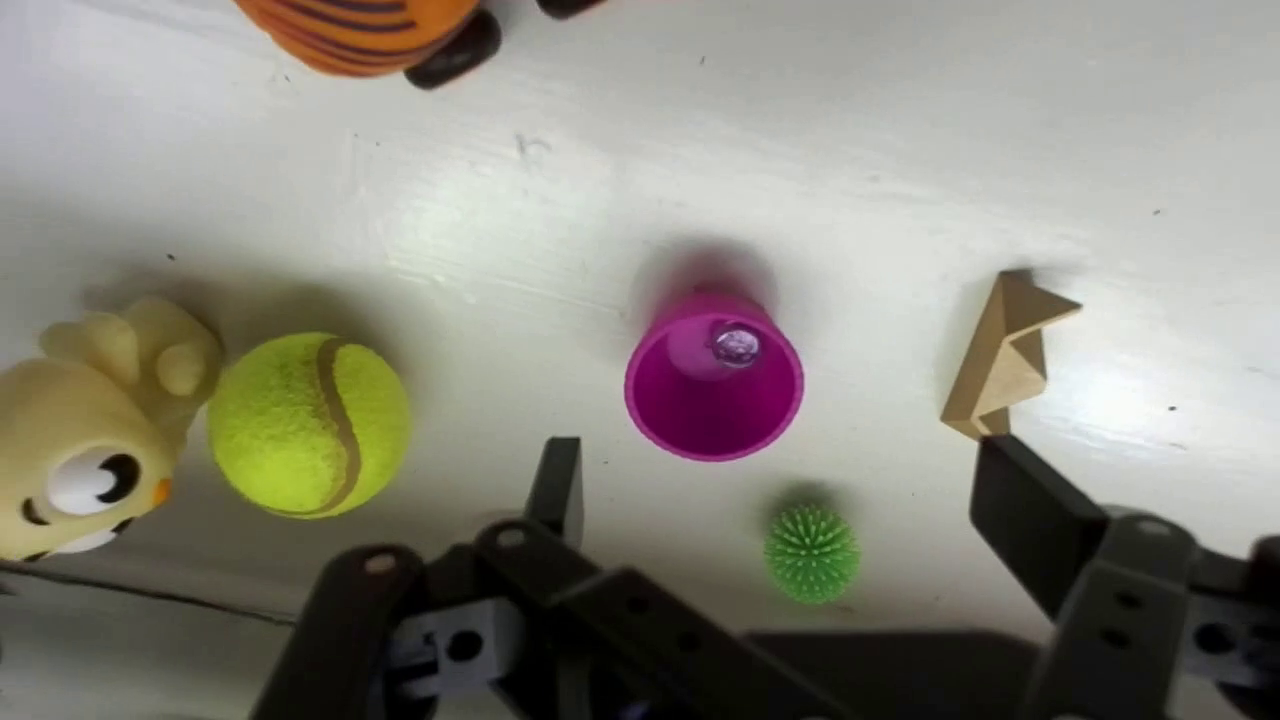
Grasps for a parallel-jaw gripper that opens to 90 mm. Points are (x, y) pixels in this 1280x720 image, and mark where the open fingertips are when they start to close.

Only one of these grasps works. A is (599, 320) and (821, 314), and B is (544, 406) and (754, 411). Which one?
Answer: A

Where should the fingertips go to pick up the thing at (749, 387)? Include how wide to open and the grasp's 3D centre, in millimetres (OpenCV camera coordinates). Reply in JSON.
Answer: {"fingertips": [[601, 358], [820, 338]], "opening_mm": 79, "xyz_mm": [23, -6, 263]}

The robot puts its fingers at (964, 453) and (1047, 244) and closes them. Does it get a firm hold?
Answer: Yes

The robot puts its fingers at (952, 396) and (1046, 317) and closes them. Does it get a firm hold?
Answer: No

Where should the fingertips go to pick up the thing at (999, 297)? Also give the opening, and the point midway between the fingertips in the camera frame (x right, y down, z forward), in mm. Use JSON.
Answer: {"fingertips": [[941, 351], [1054, 364]], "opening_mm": 42, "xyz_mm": [128, -3, 265]}

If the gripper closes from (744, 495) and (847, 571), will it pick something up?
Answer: Yes

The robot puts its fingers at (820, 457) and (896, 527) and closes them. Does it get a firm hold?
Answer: No

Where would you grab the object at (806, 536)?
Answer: [[721, 532], [893, 531]]

